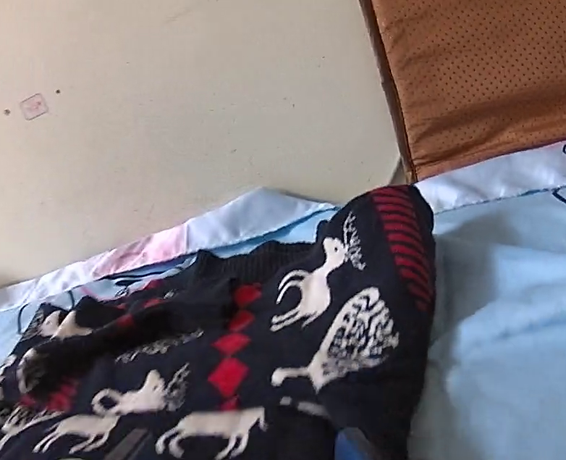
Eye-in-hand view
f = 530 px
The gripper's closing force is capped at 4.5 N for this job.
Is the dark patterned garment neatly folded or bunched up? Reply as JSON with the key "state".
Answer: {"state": "bunched up"}
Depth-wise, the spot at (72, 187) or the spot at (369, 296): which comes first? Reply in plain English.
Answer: The spot at (369, 296), I think.
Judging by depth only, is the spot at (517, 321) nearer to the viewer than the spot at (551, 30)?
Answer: Yes
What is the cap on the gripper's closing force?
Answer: The closing force is capped at 4.5 N.
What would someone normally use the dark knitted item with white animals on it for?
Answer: Wearing to keep warm
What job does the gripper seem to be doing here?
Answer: Handling or folding clothing
